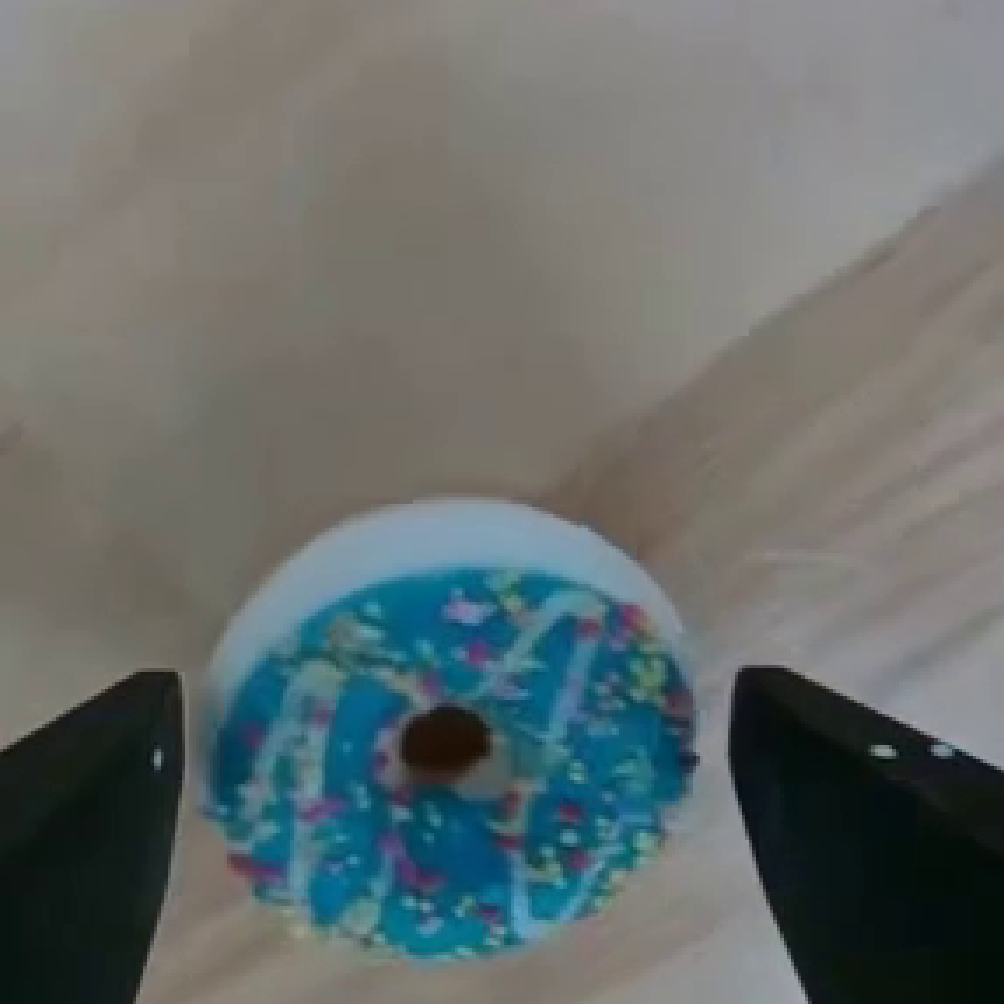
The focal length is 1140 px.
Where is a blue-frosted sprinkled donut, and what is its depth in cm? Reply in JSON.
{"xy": [432, 869], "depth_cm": 11.2}
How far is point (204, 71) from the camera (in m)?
0.095
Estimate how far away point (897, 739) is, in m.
0.088
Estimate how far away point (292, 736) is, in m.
0.106
